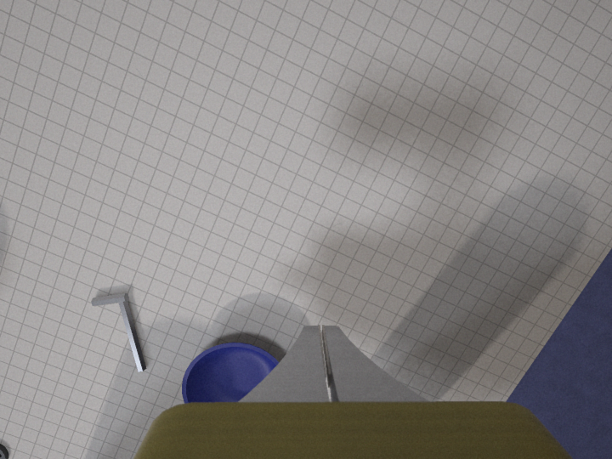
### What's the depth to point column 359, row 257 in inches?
From where the picture was taken, point column 359, row 257 is about 10.0 inches away.

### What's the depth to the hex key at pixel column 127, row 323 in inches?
From where the picture was taken, the hex key at pixel column 127, row 323 is about 10.1 inches away.

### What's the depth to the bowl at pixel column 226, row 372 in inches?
From where the picture was taken, the bowl at pixel column 226, row 372 is about 10.6 inches away.

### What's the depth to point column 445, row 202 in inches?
From where the picture was taken, point column 445, row 202 is about 9.7 inches away.

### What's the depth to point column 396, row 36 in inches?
From where the picture was taken, point column 396, row 36 is about 8.7 inches away.

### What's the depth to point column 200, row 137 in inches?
From where the picture was taken, point column 200, row 137 is about 9.2 inches away.

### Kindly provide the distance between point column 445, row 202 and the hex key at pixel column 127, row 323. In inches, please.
Straight-line distance, point column 445, row 202 to the hex key at pixel column 127, row 323: 9.6 inches.

